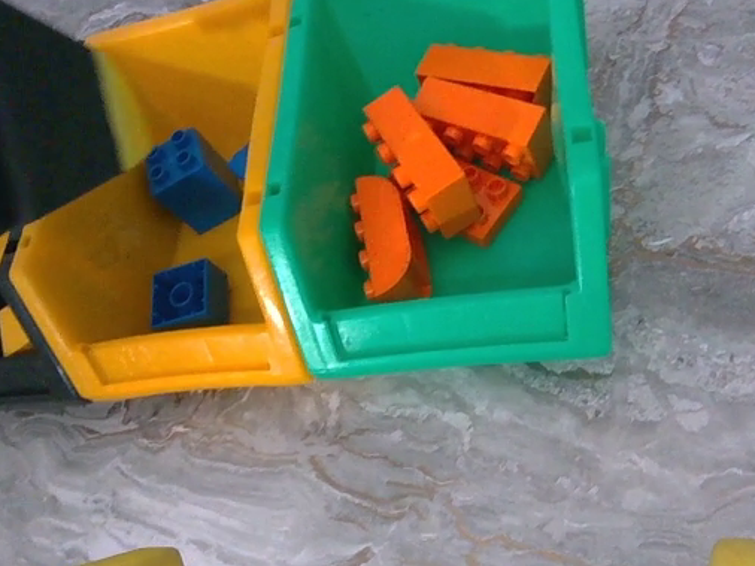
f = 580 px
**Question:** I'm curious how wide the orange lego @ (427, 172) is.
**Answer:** 2.5 centimetres

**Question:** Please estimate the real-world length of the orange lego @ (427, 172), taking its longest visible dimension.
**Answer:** 7.0 centimetres

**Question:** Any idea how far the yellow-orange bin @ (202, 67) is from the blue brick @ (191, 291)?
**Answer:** 11.7 centimetres

